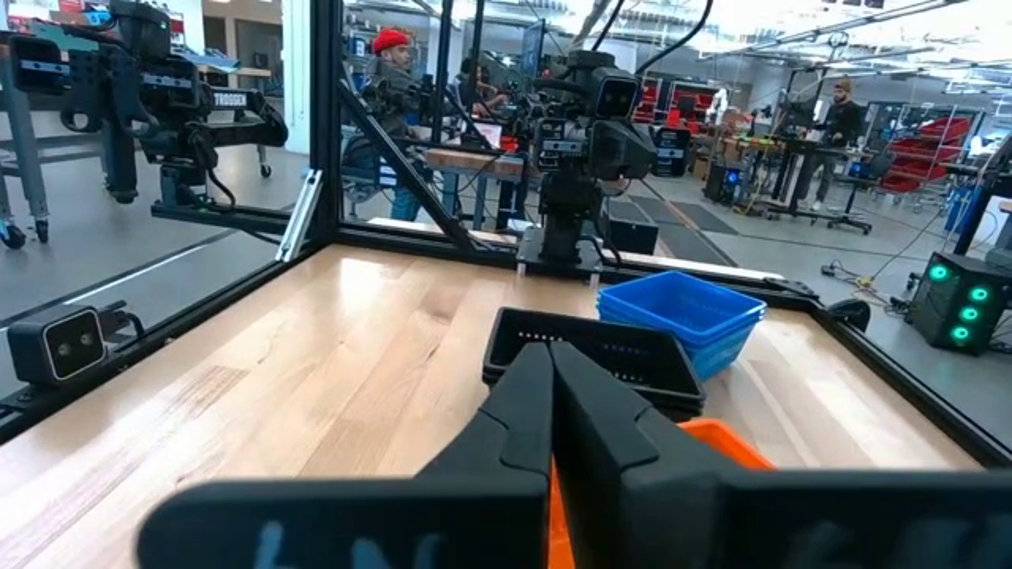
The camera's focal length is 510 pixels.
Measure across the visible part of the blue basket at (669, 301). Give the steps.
Real size ≈ 12.7 cm
Edge pixels: (616, 286), (739, 330)
Apparent size = √((739 - 616)² + (330 - 286)²) = 131 px
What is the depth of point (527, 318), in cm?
46.1
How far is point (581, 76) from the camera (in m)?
0.618
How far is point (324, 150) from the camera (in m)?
0.751
